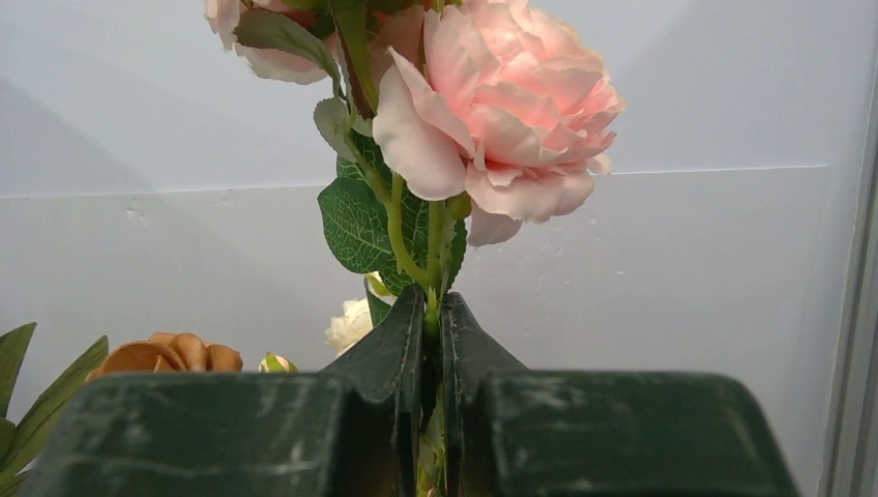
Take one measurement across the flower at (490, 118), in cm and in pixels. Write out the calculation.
Actual size ≈ 5.1 cm
Edge pixels: (416, 194), (576, 33)
Apparent size = √((576 - 416)² + (194 - 33)²) = 227 px
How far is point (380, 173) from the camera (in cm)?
12.3
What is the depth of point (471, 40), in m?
0.091
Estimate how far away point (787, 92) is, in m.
0.439
